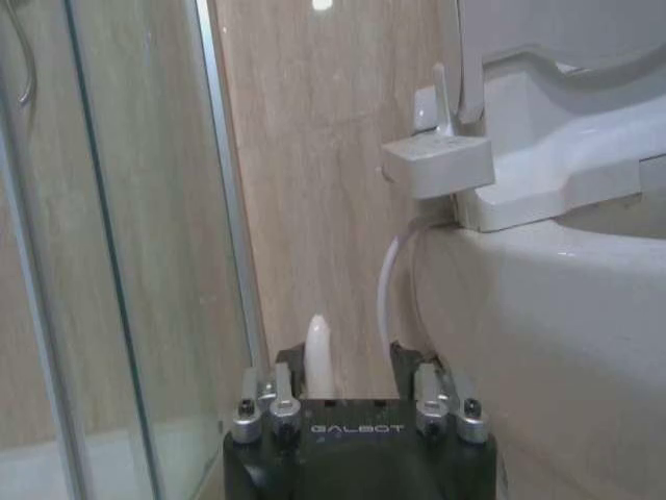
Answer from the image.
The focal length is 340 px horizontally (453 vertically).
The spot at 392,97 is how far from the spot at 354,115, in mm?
89 mm.
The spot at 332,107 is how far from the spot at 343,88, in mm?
41 mm.
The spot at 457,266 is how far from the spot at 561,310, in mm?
168 mm.
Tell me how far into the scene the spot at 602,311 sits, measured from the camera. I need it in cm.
23.7 cm.
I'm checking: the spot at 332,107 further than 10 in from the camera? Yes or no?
Yes.
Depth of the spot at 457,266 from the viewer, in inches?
17.0 in.
